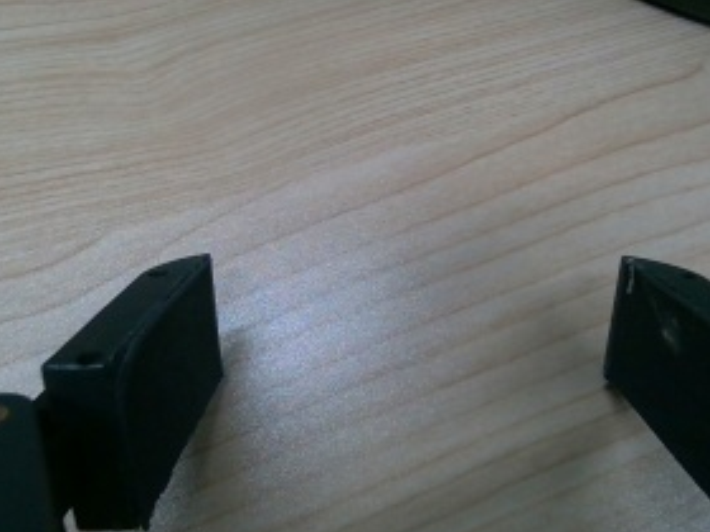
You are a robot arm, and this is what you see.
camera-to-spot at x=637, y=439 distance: 10 cm.
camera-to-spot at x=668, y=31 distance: 15 cm.
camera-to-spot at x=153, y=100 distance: 14 cm.
